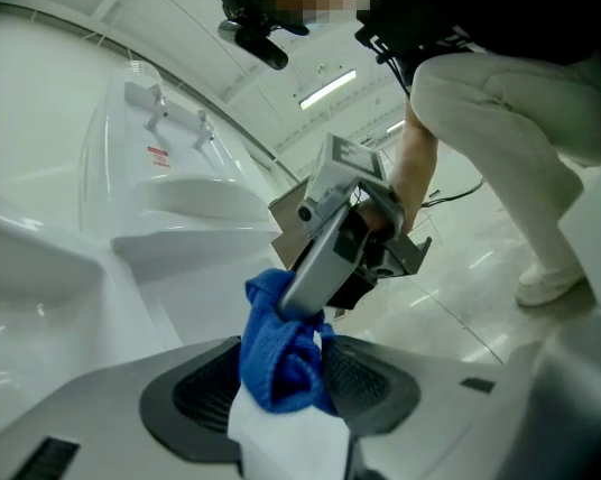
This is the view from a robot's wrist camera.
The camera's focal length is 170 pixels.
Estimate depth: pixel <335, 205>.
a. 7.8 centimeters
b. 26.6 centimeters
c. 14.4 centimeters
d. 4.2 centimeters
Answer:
c. 14.4 centimeters
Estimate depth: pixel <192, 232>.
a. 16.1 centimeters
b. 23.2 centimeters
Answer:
a. 16.1 centimeters
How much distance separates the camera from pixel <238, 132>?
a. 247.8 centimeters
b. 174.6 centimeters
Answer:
a. 247.8 centimeters
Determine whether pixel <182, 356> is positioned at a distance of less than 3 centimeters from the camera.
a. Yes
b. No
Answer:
b. No
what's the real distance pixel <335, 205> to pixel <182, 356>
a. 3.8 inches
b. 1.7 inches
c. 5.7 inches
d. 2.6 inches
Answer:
c. 5.7 inches
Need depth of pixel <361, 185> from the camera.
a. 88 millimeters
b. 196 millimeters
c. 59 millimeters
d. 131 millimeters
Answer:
d. 131 millimeters
